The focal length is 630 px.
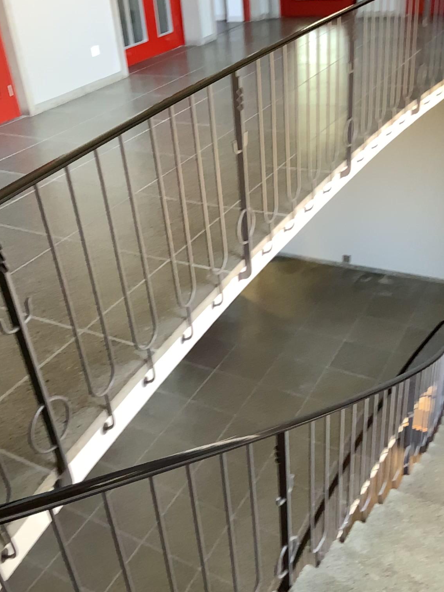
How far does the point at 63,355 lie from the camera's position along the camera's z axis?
252 cm

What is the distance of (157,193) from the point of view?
270 centimetres

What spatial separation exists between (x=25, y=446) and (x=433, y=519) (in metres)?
2.51

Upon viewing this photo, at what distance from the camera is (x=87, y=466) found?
7.16ft

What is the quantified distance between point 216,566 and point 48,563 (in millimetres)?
556

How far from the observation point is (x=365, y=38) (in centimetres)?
394

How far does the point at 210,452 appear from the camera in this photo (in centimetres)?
192

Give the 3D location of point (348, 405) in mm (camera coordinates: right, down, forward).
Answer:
(564, 489, 2800)

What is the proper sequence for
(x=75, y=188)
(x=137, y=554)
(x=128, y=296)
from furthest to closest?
1. (x=75, y=188)
2. (x=128, y=296)
3. (x=137, y=554)

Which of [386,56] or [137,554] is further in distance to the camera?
[386,56]

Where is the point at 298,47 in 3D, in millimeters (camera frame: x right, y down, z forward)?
(401, -1308, 3309)

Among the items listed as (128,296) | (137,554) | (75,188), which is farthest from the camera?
(75,188)

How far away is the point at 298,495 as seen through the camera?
253 cm

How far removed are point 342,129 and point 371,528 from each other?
2363 mm

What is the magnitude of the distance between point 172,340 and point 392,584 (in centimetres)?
148

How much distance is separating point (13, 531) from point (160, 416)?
0.84 metres

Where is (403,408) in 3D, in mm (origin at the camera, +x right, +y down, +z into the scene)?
(1135, 700, 3910)

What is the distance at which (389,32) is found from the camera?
160 inches

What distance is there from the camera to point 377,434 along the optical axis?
3.39 m

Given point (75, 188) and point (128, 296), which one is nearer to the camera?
point (128, 296)

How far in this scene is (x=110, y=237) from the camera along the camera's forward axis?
8.40ft

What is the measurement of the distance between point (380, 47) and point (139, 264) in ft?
8.17
